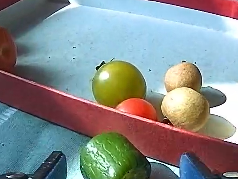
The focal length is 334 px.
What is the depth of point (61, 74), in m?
0.263
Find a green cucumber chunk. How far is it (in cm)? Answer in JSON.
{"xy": [115, 168], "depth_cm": 14.9}
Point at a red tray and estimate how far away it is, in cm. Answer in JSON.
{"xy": [55, 96], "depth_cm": 19.0}
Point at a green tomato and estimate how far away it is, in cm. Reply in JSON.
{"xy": [119, 82], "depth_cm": 20.8}
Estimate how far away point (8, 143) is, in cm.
20.0
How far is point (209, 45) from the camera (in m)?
0.299
